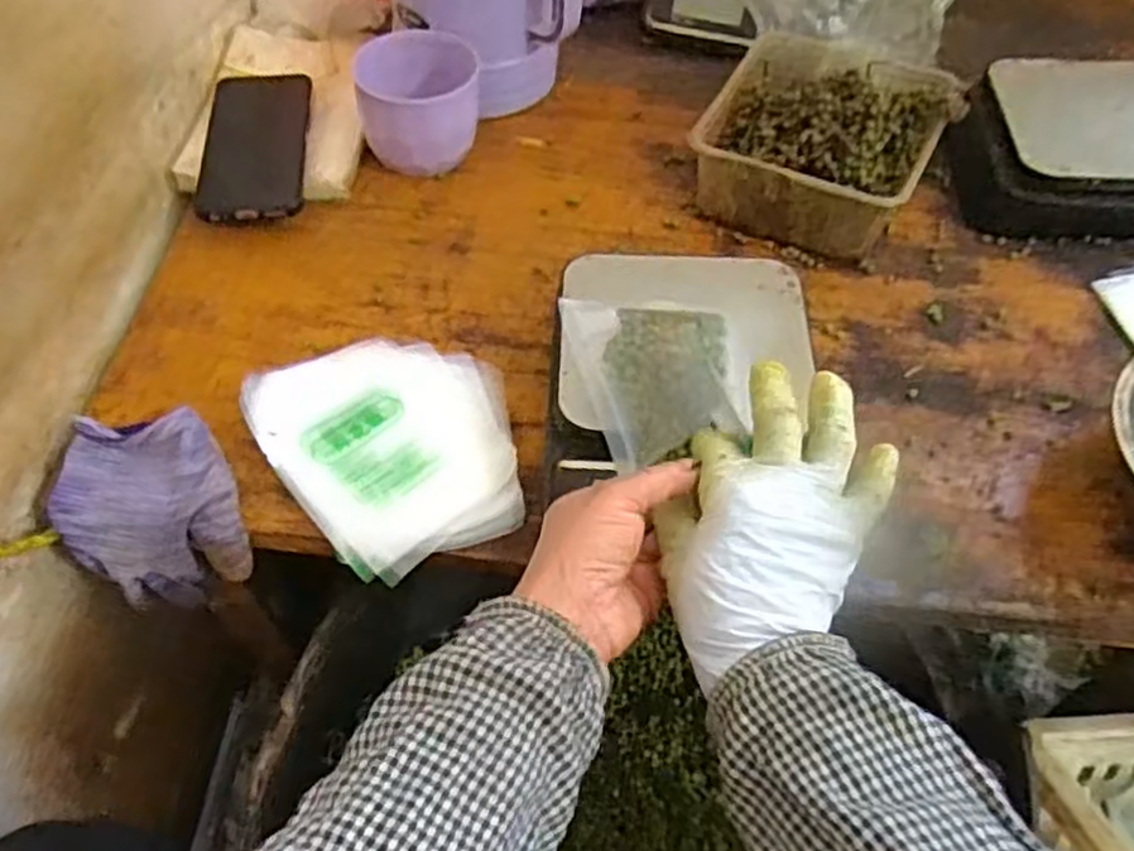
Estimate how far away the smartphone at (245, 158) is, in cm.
65.8
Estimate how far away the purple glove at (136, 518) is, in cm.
52.2
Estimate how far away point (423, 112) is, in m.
0.625
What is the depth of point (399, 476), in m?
0.502
